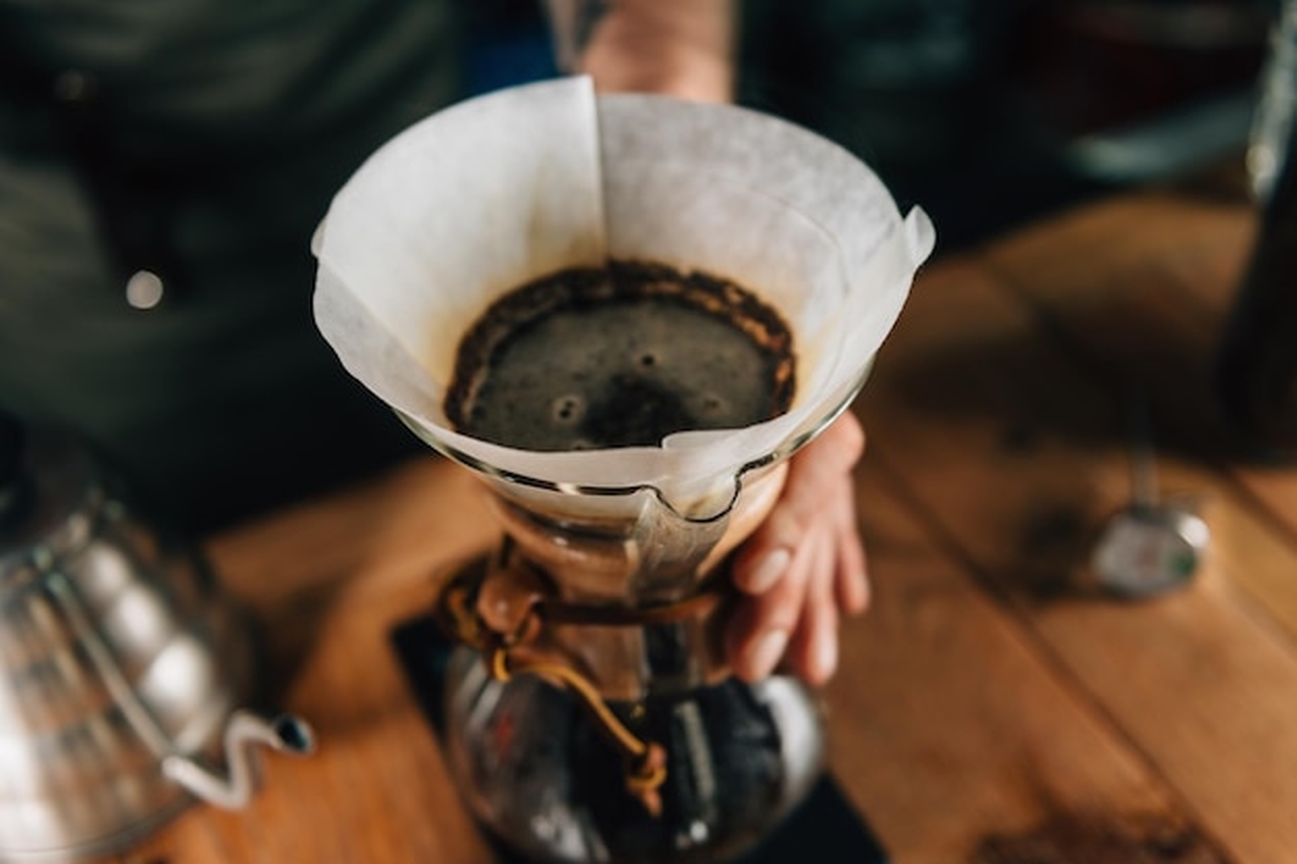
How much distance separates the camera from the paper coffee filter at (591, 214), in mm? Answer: 522 mm
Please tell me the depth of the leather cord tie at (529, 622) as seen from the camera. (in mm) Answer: 505 mm
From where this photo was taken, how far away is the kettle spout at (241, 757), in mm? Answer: 584 mm
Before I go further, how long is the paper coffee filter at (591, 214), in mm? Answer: 162 mm
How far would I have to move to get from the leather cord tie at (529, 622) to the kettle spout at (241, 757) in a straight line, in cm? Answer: 13.3 cm
